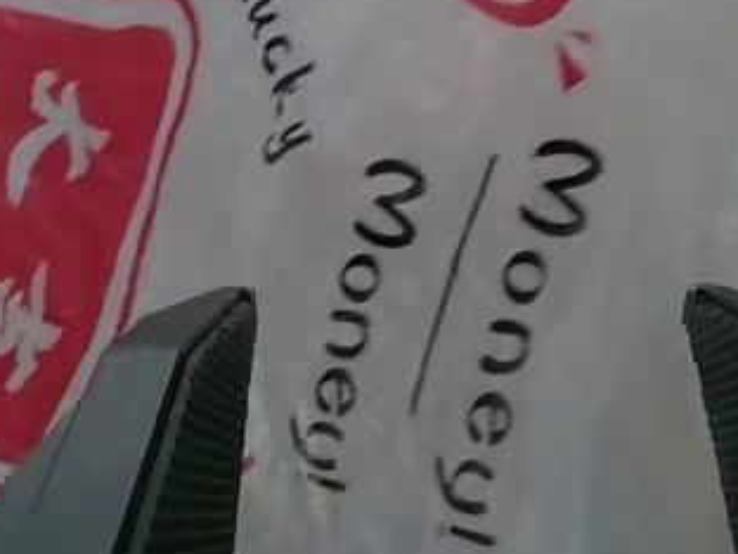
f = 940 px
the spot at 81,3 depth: 0.168 metres
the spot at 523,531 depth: 0.132 metres
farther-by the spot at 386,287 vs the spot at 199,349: 0.062 metres
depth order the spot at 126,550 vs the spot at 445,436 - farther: the spot at 445,436
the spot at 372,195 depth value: 0.146 metres
